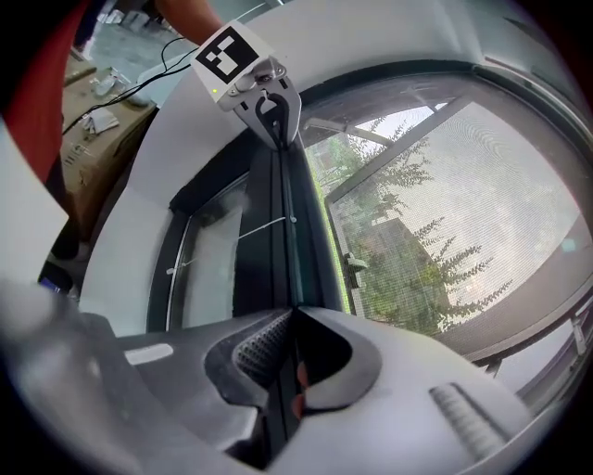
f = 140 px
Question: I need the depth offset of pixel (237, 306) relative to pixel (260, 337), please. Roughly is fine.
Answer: 3 in

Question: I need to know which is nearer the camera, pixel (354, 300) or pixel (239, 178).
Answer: pixel (354, 300)

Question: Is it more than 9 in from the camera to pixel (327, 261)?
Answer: no

